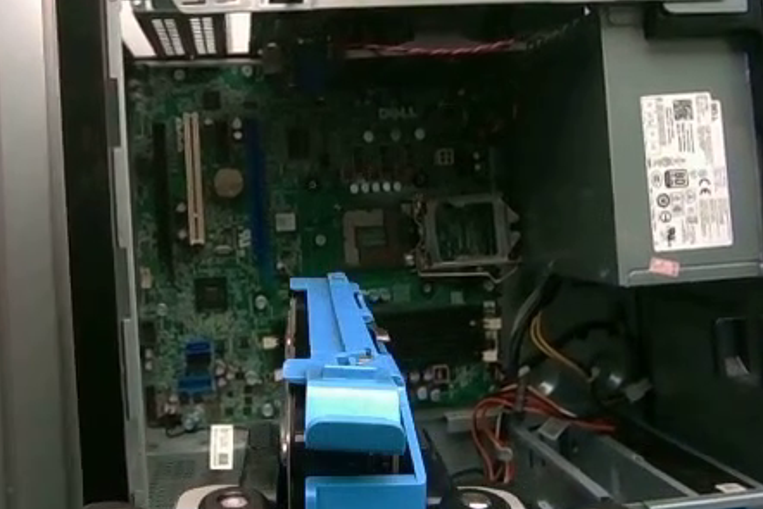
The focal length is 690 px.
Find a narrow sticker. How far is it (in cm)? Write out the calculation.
Pixel: (681, 123)
Edge pixels: (680, 94), (694, 249)
Span in pixels = √((694 - 680)² + (249 - 94)²) = 156 px
Physical span ≈ 7.8 cm
Distance from the camera = focal length × physical span / span in pixels = 690 × 7.8 / 156 = 34.5 cm
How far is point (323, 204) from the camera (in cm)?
46.2
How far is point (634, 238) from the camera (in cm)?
33.5
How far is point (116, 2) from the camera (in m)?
0.305
